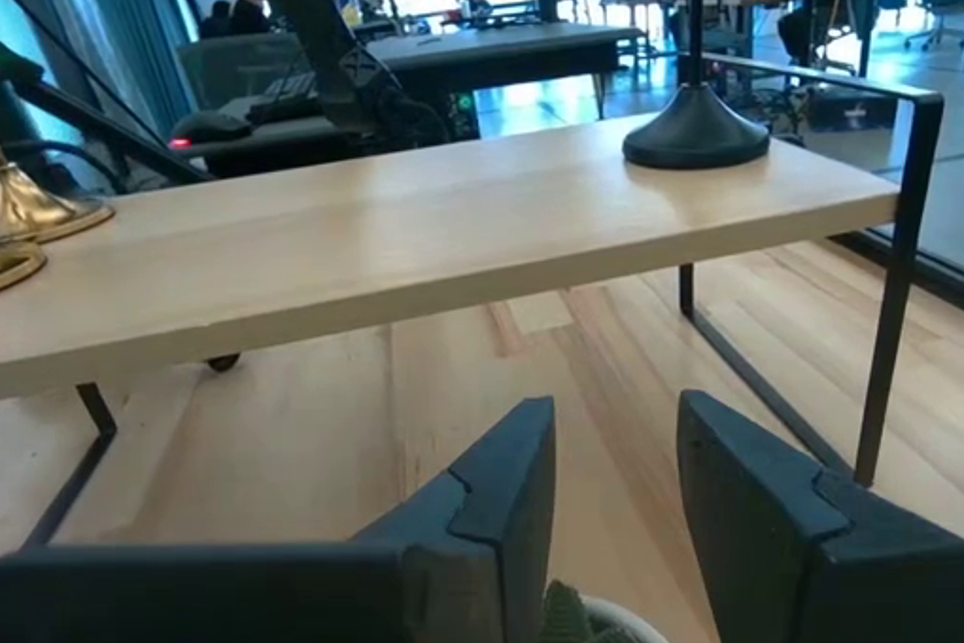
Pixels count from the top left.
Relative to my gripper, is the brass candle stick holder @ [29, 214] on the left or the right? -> Left for the brass candle stick holder @ [29, 214].
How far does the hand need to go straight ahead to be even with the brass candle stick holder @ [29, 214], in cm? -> Something like 17.3 cm.
